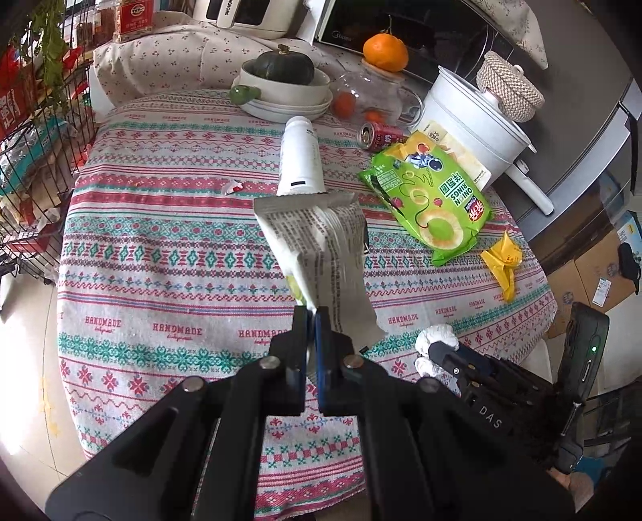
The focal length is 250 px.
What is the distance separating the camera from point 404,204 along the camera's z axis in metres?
0.301

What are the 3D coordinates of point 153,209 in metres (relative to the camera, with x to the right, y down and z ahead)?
(-0.160, -0.044, 0.213)

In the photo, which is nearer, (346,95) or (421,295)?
(421,295)

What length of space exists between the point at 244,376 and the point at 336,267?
75 millimetres

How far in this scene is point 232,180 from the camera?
0.263 meters

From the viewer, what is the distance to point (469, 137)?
314mm

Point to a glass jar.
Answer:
[369,96]

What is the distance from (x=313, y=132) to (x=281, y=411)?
0.302 meters

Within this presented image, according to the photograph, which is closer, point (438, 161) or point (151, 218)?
point (151, 218)

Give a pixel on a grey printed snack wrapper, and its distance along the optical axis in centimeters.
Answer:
[321,253], 12.1 centimeters

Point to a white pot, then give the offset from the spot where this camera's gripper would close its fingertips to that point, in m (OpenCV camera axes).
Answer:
(478,124), offset (0.271, -0.241, 0.161)

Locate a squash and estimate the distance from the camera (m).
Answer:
(285, 80), 0.303 m

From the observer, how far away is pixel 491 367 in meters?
0.165

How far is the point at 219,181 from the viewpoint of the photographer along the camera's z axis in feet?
0.839

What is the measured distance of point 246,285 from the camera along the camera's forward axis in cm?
20.7

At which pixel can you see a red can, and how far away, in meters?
[379, 136], 0.341 meters

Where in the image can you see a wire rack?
(28,160)

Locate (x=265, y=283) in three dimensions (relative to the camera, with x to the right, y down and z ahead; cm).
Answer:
(-3.9, 2.7, 21.4)

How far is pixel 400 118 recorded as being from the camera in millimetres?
496

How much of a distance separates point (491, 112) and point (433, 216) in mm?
209

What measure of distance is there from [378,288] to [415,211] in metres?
0.126

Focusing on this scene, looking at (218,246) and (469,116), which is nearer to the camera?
(218,246)

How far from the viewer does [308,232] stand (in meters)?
0.123
